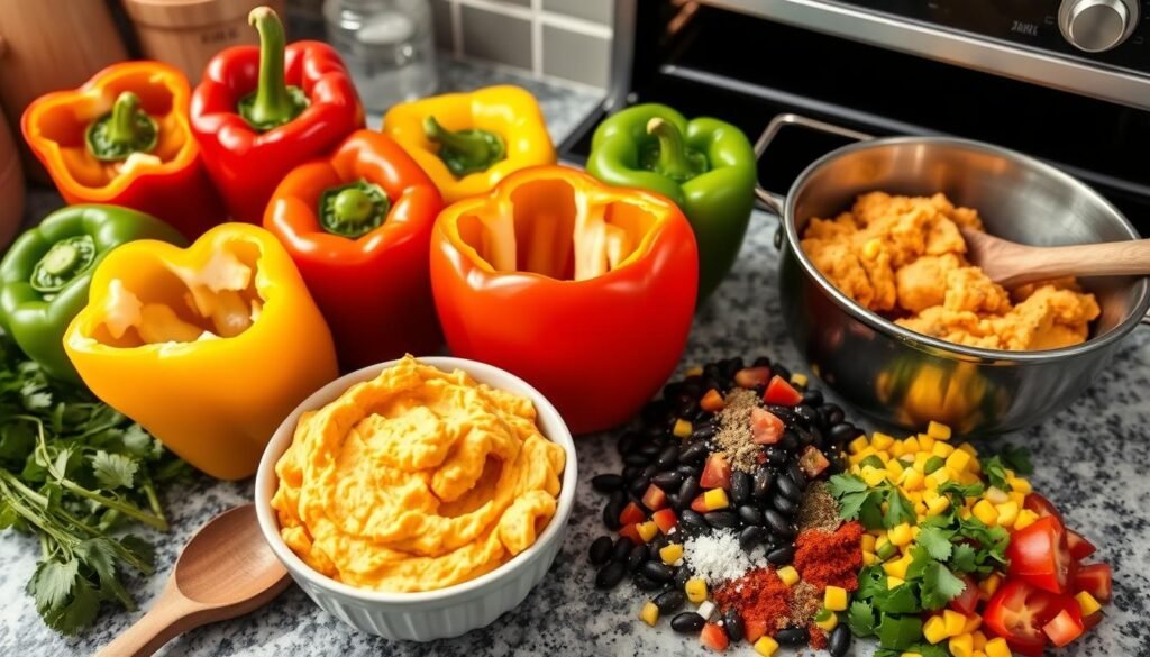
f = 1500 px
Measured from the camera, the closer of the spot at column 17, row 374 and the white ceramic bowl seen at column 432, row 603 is the white ceramic bowl seen at column 432, row 603.
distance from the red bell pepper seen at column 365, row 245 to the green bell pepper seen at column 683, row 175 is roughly 147 millimetres
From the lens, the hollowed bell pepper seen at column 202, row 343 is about 583 millimetres away.
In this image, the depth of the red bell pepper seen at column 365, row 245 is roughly 629 millimetres.
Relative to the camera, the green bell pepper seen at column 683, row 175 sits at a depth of 671 millimetres.
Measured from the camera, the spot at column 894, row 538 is 582 millimetres away.
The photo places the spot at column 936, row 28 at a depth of 667 millimetres.
